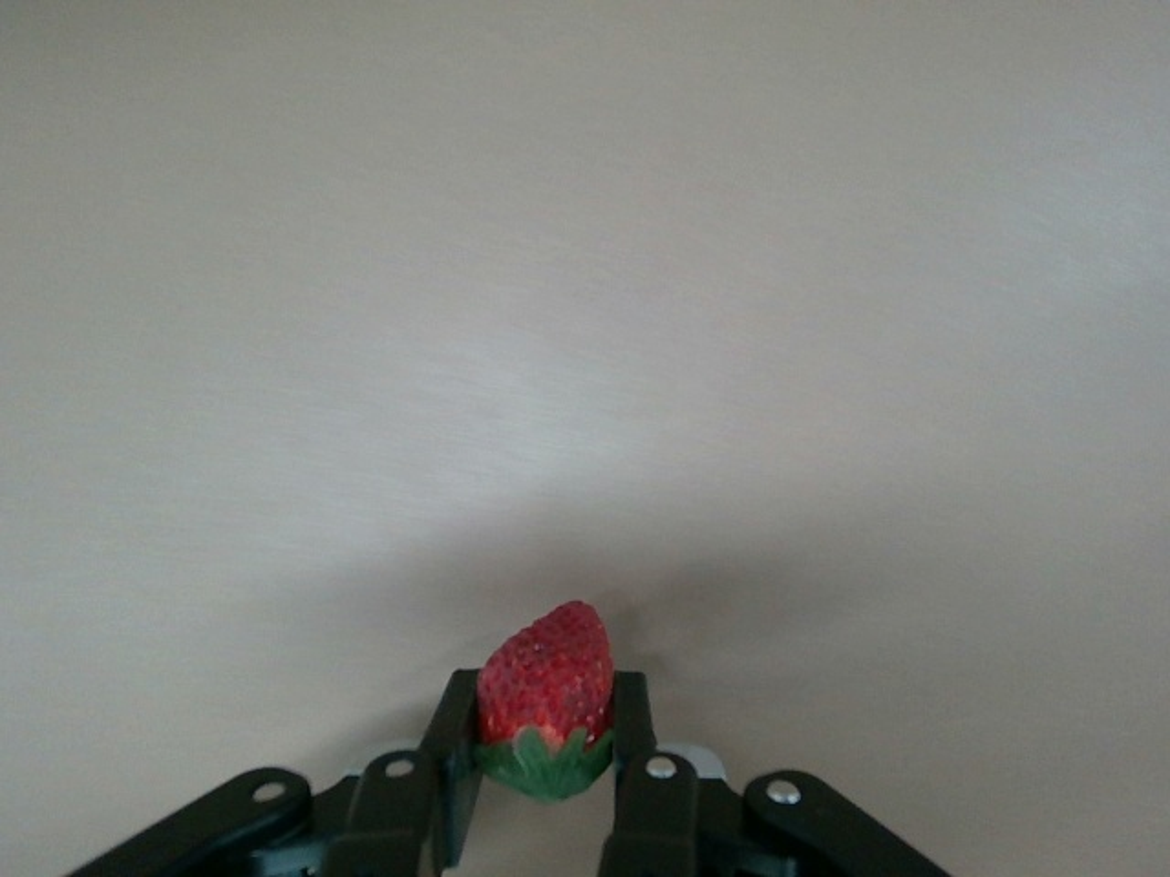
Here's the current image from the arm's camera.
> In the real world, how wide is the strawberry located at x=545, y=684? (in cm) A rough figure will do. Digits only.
3
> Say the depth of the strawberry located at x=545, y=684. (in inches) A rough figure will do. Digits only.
5
